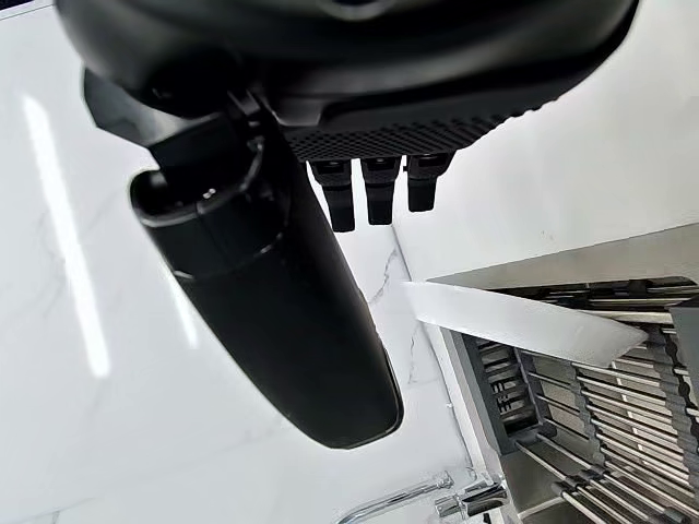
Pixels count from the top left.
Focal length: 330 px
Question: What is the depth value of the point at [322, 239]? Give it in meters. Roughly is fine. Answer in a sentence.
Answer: The depth of the point at [322, 239] is 0.07 meters.

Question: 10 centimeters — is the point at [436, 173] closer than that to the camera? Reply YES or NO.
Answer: NO

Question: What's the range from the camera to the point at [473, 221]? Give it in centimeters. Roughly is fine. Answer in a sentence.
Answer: The z-distance from the camera to the point at [473, 221] is 35 centimeters.

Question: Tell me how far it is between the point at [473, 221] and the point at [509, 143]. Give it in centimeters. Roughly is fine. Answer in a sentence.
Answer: Taking depth into account, the point at [473, 221] and the point at [509, 143] are 10 centimeters apart.

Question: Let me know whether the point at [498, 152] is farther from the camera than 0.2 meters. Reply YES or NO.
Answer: YES

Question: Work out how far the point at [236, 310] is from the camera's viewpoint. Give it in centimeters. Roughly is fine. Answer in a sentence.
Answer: Relative to the camera, the point at [236, 310] sits at a depth of 7 centimeters.

